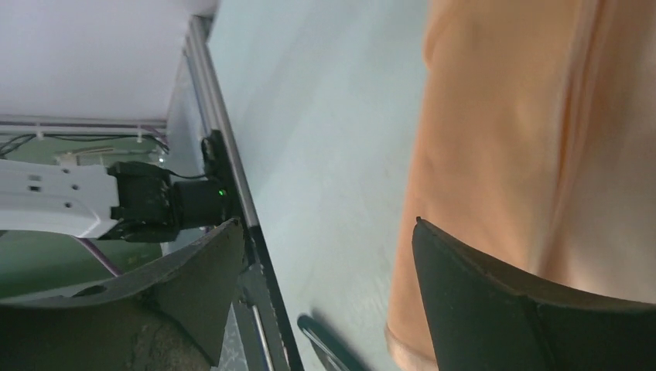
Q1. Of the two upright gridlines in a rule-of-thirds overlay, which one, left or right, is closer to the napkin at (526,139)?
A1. right

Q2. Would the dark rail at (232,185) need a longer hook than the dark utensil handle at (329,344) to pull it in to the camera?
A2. yes

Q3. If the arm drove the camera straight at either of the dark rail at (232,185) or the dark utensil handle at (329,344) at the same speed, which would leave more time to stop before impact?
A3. the dark rail

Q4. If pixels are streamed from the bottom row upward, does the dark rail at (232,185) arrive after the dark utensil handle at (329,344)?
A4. yes

